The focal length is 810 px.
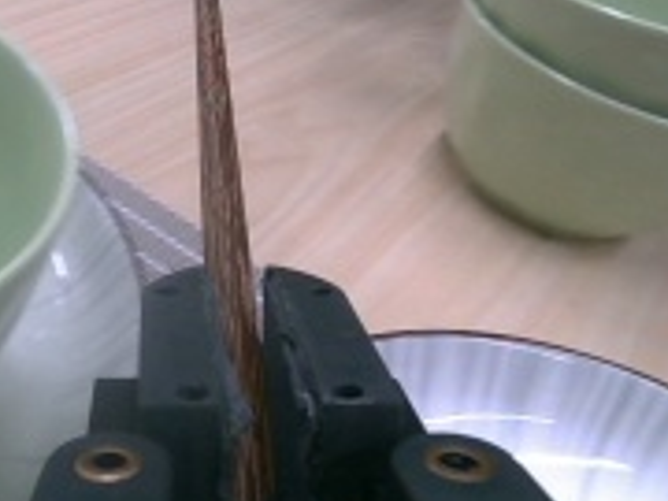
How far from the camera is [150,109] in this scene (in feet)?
1.002

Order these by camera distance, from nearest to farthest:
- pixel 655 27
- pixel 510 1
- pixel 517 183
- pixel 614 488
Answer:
pixel 614 488 < pixel 655 27 < pixel 510 1 < pixel 517 183

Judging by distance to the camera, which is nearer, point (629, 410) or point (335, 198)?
point (629, 410)

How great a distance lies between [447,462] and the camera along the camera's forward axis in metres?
0.076

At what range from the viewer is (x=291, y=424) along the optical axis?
0.082 m

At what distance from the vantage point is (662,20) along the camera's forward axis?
0.359m

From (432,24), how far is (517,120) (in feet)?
0.602

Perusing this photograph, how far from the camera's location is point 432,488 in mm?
70

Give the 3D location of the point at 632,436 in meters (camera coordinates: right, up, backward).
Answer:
(0.067, -0.043, -0.203)

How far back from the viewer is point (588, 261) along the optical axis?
1.054 ft

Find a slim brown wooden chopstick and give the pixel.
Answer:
[228, 302]

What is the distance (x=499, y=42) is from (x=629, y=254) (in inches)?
4.08

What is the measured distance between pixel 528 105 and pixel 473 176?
1.89 inches

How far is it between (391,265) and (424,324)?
2.7 cm

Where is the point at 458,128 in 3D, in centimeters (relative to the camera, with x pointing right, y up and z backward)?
(4.4, 4.5, -31.8)

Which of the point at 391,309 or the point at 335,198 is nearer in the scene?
the point at 391,309

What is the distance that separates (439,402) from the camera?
0.193 metres

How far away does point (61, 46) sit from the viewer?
31.9 cm
